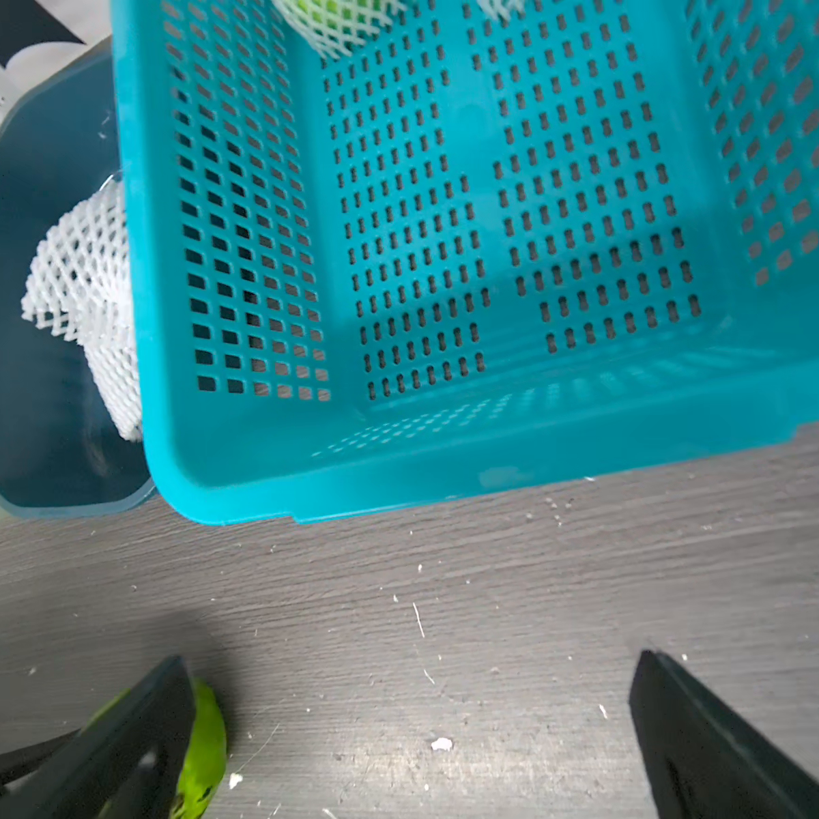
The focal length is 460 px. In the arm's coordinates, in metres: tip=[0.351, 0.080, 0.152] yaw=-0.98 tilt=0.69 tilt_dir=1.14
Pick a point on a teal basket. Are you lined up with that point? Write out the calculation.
Teal basket: pixel (594, 237)
Going straight down, the gripper lands at: (539, 558)
Gap right in the picture ≈ 0.030 m
Gap up in the picture ≈ 0.144 m
Picture right, in the arm's axes = (cos(yaw), sin(yaw)) = (cos(-0.98), sin(-0.98)) = (0.557, -0.830)
Picture up, in the arm's axes = (-sin(yaw), cos(yaw)) = (0.830, 0.557)
Move = gap right * picture right + gap up * picture up = 0.030 * (0.557, -0.830) + 0.144 * (0.830, 0.557) = (0.136, 0.055) m
Target = tip + move = (0.351, 0.080) + (0.136, 0.055) = (0.487, 0.135) m
Distance to move = sqrt(0.136^2 + 0.055^2) = 0.147 m
Lined up (within 0.02 m)? 0.147 >= 0.02, so no
